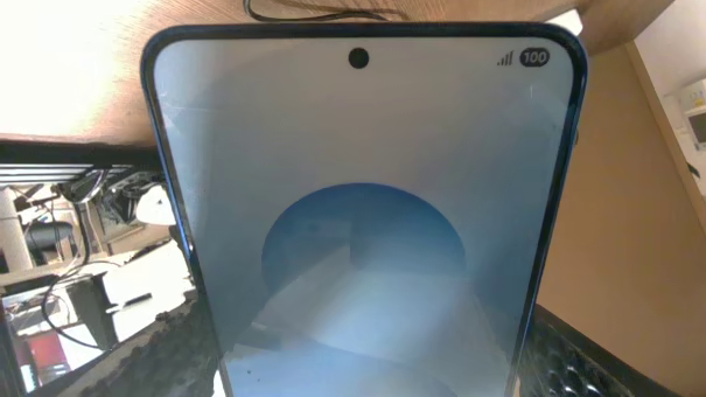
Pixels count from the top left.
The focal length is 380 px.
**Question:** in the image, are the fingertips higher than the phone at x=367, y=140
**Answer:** no

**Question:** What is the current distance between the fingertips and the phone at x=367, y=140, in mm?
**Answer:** 50

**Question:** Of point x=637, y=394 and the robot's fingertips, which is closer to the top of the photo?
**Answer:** the robot's fingertips

